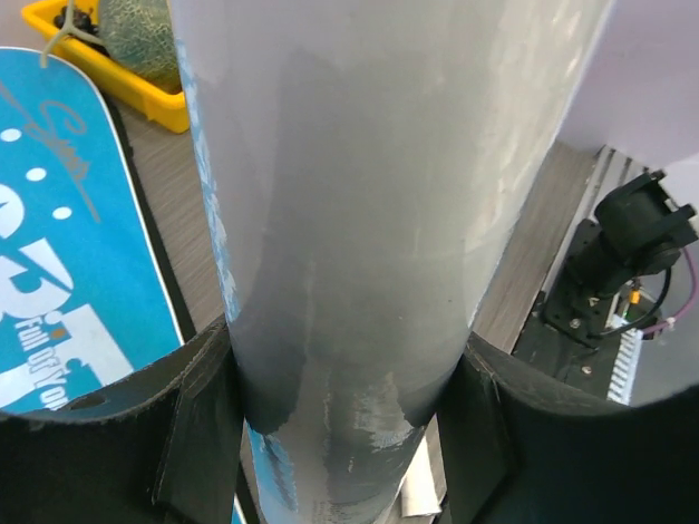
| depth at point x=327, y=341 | 0.08 m |
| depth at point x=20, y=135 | 0.48 m |
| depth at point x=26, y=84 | 0.51 m |
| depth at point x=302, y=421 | 0.10 m |
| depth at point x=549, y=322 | 0.49 m |
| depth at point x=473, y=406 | 0.10 m |
